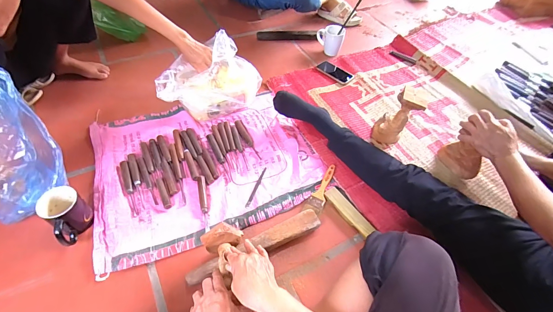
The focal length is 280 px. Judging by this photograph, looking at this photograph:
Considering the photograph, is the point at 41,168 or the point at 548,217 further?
the point at 41,168

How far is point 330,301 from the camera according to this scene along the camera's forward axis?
1.618ft

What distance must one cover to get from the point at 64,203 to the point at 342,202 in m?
0.69

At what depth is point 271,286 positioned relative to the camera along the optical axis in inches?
18.68

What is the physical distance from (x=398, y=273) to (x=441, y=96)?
0.87 m

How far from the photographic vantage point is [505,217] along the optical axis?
65.2 cm

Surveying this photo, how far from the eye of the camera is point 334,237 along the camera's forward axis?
0.71 meters

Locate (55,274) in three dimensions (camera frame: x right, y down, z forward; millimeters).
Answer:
(-494, 265, 632)

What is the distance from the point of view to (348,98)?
1047mm

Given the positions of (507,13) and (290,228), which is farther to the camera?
(507,13)

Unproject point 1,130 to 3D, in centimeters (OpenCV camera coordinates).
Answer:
(-58.2, -5.4, 60.0)

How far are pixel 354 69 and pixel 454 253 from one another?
0.78 metres

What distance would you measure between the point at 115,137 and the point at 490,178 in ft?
3.74

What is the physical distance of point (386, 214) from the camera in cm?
75.4

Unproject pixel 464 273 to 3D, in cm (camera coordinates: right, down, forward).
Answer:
(43.5, 27.3, 65.7)

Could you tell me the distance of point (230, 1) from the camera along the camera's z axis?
146.1cm

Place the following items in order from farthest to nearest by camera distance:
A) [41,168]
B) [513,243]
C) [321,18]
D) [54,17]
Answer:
[321,18] → [54,17] → [41,168] → [513,243]

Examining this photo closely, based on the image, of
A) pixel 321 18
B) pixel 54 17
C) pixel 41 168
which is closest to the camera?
pixel 41 168

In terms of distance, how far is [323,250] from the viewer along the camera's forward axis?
69.5cm

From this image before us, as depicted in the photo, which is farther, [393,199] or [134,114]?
[134,114]

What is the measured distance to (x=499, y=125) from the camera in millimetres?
689

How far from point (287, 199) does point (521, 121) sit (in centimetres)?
89.8

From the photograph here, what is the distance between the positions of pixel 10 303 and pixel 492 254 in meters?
1.02
